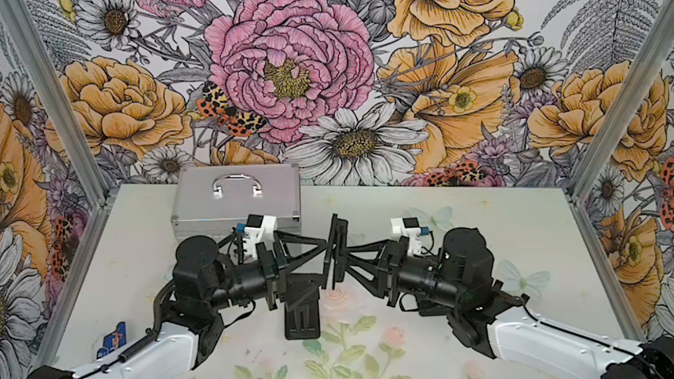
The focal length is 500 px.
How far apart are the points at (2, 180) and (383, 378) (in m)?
0.78
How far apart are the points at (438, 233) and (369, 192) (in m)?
0.21
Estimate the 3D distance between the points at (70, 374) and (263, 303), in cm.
56.0
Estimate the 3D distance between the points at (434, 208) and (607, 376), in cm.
75.6
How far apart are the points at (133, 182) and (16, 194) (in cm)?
34.1
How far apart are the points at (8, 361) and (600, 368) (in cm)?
94.7
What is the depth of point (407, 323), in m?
1.01
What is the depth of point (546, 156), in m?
1.22
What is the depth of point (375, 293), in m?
0.77
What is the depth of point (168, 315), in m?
0.68
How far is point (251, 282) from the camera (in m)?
0.73
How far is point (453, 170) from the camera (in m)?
1.25
